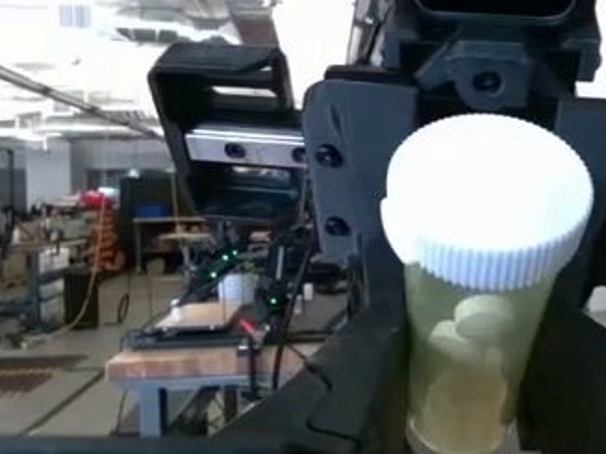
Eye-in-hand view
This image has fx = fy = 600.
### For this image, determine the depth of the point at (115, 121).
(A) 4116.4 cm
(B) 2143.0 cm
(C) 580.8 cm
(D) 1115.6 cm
C

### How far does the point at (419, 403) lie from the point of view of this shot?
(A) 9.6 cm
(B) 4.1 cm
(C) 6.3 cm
A

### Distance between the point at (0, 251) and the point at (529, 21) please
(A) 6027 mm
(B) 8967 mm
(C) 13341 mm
A

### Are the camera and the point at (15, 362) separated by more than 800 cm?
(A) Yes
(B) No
B

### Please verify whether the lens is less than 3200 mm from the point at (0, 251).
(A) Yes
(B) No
B

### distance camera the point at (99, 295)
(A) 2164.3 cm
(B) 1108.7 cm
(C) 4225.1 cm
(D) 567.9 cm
D

